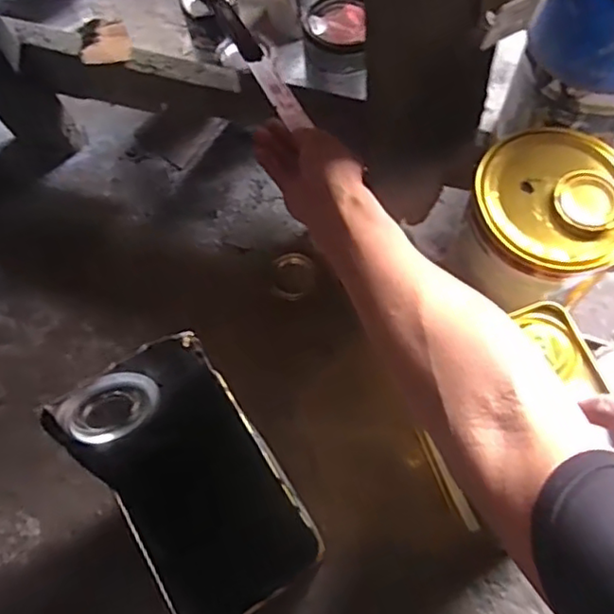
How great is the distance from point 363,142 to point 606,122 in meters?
0.32

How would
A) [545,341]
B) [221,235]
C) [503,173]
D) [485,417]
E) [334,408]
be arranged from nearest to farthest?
1. [485,417]
2. [545,341]
3. [503,173]
4. [334,408]
5. [221,235]

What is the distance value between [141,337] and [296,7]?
519 mm

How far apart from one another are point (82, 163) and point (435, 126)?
1.683 feet

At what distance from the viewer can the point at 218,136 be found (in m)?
0.88

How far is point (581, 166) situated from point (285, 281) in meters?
0.38

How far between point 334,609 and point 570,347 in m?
0.38

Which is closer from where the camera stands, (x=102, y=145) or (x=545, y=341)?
(x=545, y=341)

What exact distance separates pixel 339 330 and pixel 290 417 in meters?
0.12

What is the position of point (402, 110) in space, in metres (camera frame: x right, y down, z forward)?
(0.096, -0.197, 0.600)

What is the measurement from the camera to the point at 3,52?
699 mm

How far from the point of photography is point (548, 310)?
50.4 centimetres

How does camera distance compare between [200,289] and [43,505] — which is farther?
[200,289]

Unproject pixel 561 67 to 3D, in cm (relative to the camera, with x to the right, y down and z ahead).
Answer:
(27.3, -25.7, 63.2)

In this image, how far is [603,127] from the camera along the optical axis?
28.46 inches

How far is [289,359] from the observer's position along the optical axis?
0.76 meters

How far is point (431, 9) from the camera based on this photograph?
1.490 feet

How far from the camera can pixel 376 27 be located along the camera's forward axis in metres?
0.49

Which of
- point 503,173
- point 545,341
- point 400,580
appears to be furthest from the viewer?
point 400,580

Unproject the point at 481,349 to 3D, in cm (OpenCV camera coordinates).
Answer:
(10.6, 2.5, 36.9)

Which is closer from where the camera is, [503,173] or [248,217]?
[503,173]

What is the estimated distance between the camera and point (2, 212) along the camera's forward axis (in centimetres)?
85.1

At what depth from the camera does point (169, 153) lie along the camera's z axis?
87.9 centimetres
